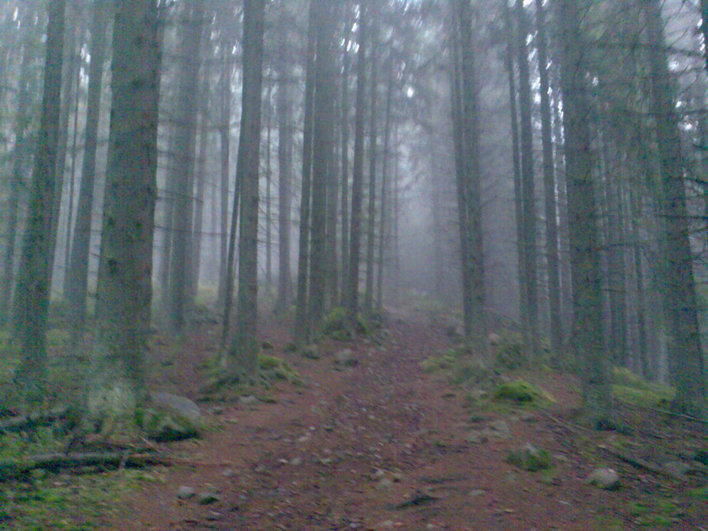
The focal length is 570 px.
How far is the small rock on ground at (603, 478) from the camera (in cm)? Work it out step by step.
Opposite edges: (587, 478), (620, 482)
Real span ≈ 38.2 cm
Span in the image = √((620 - 587)² + (482 - 478)²) = 33 px
Distance from the camera = focal length · real span / span in the image = 570 · 38.2 / 33 = 659.8 cm
